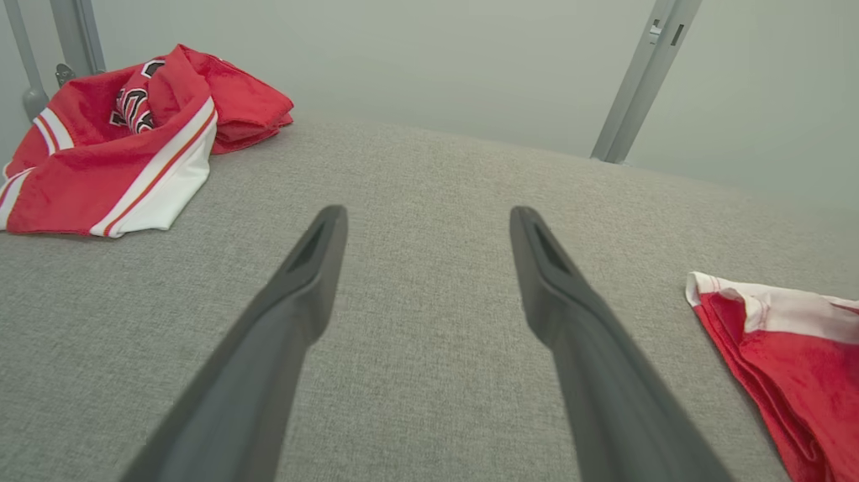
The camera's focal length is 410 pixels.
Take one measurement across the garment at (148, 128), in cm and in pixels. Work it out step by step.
Real size ≈ 20.9 cm
Edges: (27, 232), (226, 62)
Size in the image = √((226 − 27)² + (232 − 62)²) = 262 px
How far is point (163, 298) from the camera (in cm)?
23.0
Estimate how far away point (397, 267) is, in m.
0.272
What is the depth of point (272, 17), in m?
0.707
